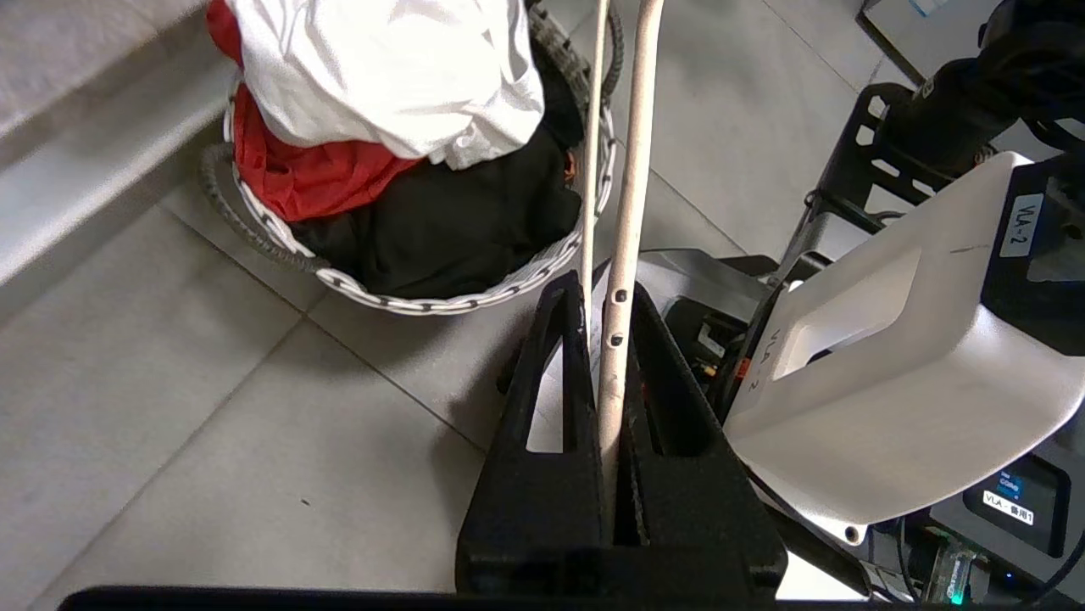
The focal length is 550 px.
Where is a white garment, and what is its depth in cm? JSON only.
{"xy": [404, 75], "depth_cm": 42.4}
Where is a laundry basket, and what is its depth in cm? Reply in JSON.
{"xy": [284, 253], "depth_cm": 42.9}
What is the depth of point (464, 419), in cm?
80.9
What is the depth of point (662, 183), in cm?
103.8
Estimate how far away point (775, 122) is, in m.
1.19
